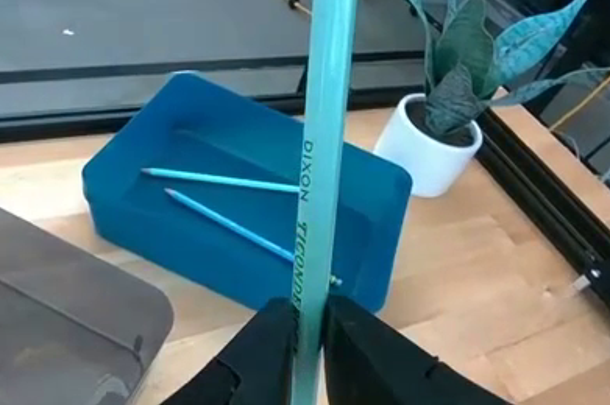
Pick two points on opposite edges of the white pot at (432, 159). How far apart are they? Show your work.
Real span ≈ 9.7 cm
Edges: (385, 126), (463, 169)
Span in pixels = √((463 − 385)² + (169 − 126)²) = 89 px
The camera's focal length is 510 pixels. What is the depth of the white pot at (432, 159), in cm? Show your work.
Depth = focal length × real span / span in pixels = 510 × 9.7 / 89 = 55.6 cm
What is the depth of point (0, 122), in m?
0.477
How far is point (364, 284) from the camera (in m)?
0.444
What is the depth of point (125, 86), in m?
2.044
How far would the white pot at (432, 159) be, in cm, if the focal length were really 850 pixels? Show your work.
Depth = focal length × real span / span in pixels = 850 × 9.7 / 89 = 92.6 cm
